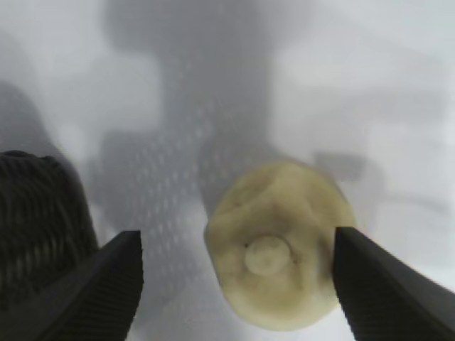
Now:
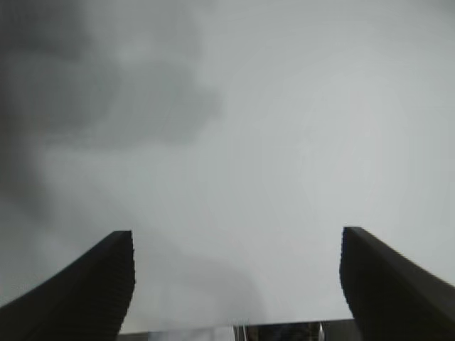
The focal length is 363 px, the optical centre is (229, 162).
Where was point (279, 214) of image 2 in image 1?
out of view
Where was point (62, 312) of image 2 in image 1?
on the gripper
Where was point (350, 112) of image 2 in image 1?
out of view
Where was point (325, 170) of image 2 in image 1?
out of view
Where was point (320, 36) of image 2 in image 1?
out of view
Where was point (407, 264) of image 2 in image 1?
on the gripper
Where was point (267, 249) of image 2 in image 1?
out of view
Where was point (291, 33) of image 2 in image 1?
out of view
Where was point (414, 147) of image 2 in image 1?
out of view
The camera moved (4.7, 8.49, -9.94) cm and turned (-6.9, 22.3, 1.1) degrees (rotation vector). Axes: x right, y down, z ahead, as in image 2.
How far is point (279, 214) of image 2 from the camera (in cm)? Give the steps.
Same point in image 1: out of view, so can't triangulate
Estimated depth: about 29.6 cm
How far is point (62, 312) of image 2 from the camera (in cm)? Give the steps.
Same point in image 1: it moves with the camera, so can't triangulate
Estimated depth: about 7.5 cm
